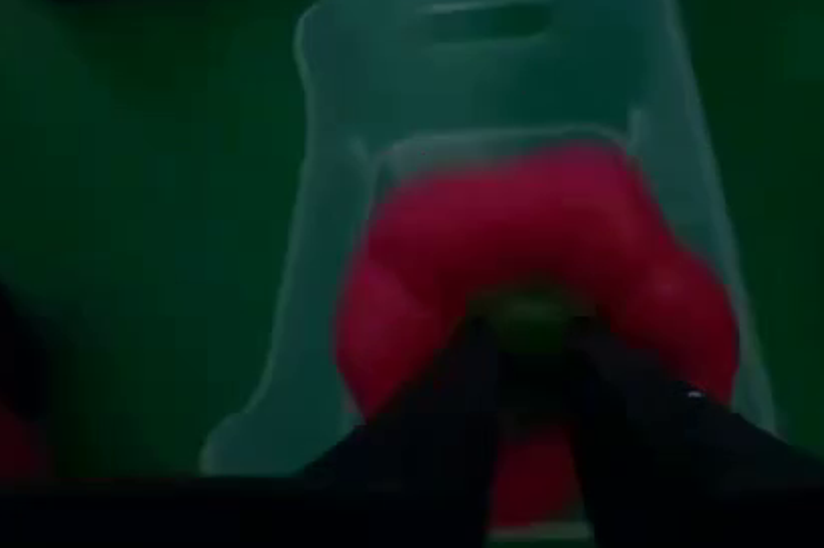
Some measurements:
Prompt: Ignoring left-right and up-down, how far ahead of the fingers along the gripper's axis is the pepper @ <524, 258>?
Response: About 0.7 cm.

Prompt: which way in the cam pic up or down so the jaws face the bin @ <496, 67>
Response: Up.

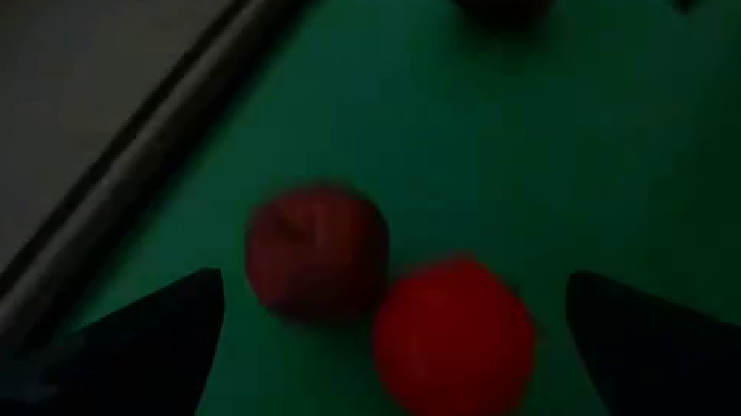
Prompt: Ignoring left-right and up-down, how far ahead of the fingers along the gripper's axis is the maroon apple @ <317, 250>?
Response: About 8.7 cm.

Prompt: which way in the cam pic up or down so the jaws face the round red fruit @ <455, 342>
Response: Down.

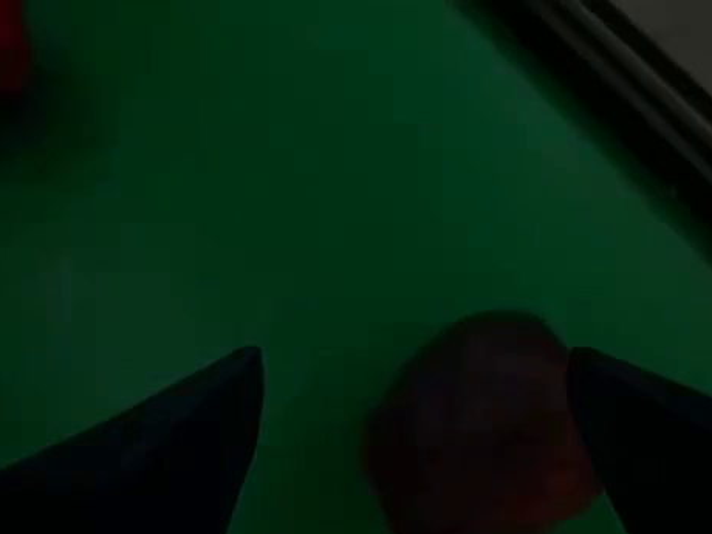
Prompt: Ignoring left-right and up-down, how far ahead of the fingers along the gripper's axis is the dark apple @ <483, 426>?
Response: About 1.9 cm.

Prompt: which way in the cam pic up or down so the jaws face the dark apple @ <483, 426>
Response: Down.

